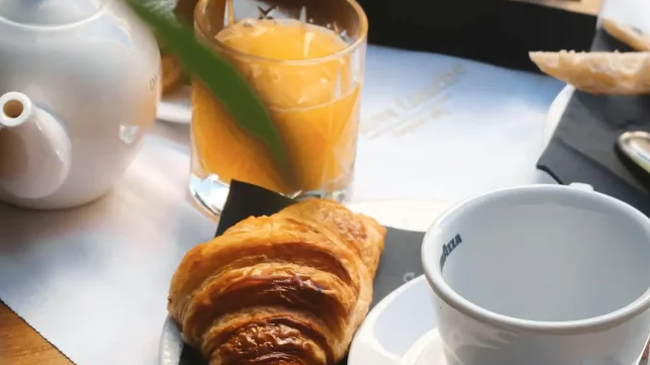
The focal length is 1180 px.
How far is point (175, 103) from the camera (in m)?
0.907
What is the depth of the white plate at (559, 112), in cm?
87.6
